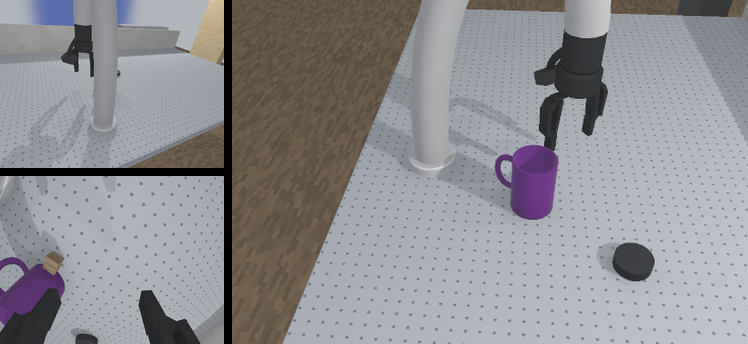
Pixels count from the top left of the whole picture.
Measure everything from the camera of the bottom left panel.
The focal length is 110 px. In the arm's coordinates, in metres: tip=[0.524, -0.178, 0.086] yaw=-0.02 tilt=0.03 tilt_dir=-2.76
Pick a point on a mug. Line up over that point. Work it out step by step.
Mug: pixel (27, 289)
Where the gripper would land: (104, 264)
Offset right in the image ≈ -0.089 m
Offset up in the image ≈ -0.005 m
Image right, in the arm's axes = (cos(yaw), sin(yaw)) = (cos(-0.02), sin(-0.02)) = (1.000, -0.020)
Image up, in the arm's axes = (-sin(yaw), cos(yaw)) = (0.020, 1.000)
Move = offset right * image right + offset up * image up = -0.089 * (1.000, -0.020) + (-0.005) * (0.020, 1.000) = (-0.089, -0.003) m
New position = tip + move = (0.524, -0.178) + (-0.089, -0.003) = (0.435, -0.181) m
Length of the move = sqrt((-0.089)^2 + (-0.003)^2) = 0.089 m
Lined up before moving (within 0.02 m)? 0.089 >= 0.02, so no
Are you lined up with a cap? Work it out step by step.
Cap: pixel (86, 339)
Where the gripper would land: (104, 264)
Offset right in the image ≈ -0.047 m
Offset up in the image ≈ -0.197 m
Image right, in the arm's axes = (cos(yaw), sin(yaw)) = (cos(-0.02), sin(-0.02)) = (1.000, -0.020)
Image up, in the arm's axes = (-sin(yaw), cos(yaw)) = (0.020, 1.000)
Move = offset right * image right + offset up * image up = -0.047 * (1.000, -0.020) + (-0.197) * (0.020, 1.000) = (-0.051, -0.196) m
New position = tip + move = (0.524, -0.178) + (-0.051, -0.196) = (0.473, -0.374) m
Length of the move = sqrt((-0.051)^2 + (-0.196)^2) = 0.203 m
Lined up (within 0.02 m)? 0.203 >= 0.02, so no
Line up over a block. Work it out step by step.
Block: pixel (53, 262)
Where the gripper would land: (104, 264)
Offset right in the image ≈ -0.067 m
Offset up in the image ≈ 0.012 m
Image right, in the arm's axes = (cos(yaw), sin(yaw)) = (cos(-0.02), sin(-0.02)) = (1.000, -0.020)
Image up, in the arm's axes = (-sin(yaw), cos(yaw)) = (0.020, 1.000)
Move = offset right * image right + offset up * image up = -0.067 * (1.000, -0.020) + 0.012 * (0.020, 1.000) = (-0.067, 0.013) m
New position = tip + move = (0.524, -0.178) + (-0.067, 0.013) = (0.457, -0.165) m
Length of the move = sqrt((-0.067)^2 + 0.013^2) = 0.068 m
Lined up before moving (within 0.02 m)? 0.068 >= 0.02, so no
